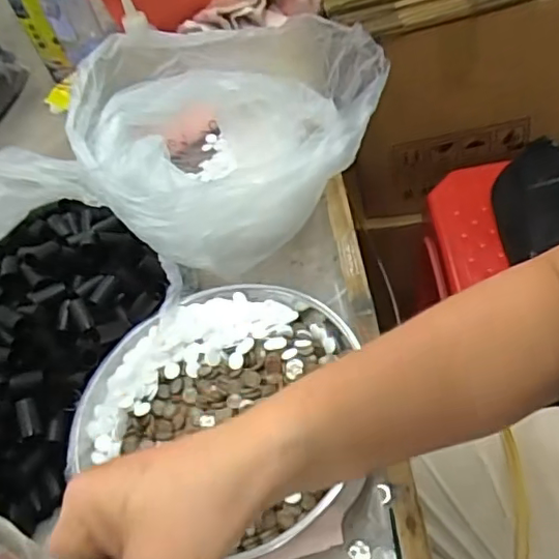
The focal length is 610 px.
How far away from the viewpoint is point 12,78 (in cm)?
88.8

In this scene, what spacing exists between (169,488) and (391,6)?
0.673 metres

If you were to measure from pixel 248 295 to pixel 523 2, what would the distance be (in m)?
0.531

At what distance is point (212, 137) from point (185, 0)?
0.196 metres

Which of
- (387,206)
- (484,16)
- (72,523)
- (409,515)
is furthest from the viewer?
(387,206)

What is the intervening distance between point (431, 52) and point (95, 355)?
565mm

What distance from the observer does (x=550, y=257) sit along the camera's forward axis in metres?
0.348

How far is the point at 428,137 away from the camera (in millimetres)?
911

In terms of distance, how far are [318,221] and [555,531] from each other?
0.337m

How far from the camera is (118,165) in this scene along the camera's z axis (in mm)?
530

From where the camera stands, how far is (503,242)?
0.767 meters

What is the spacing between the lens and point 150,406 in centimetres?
48.6

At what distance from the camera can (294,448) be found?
26.5cm

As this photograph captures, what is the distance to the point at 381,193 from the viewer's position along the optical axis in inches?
38.27

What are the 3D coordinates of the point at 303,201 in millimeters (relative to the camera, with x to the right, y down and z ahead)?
(22, -71, 560)

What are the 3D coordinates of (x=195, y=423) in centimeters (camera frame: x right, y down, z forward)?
(-6.4, 11.0, 46.4)

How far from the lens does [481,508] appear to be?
49.3cm

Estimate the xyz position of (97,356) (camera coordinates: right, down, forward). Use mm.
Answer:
(-151, 64, 507)

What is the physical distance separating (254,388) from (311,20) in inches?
13.00

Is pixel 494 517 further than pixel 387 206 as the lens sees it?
No

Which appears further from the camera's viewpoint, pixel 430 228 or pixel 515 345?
pixel 430 228

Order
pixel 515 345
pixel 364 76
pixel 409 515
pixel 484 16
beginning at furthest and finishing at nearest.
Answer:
pixel 484 16, pixel 364 76, pixel 409 515, pixel 515 345

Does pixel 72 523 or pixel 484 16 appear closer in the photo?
pixel 72 523
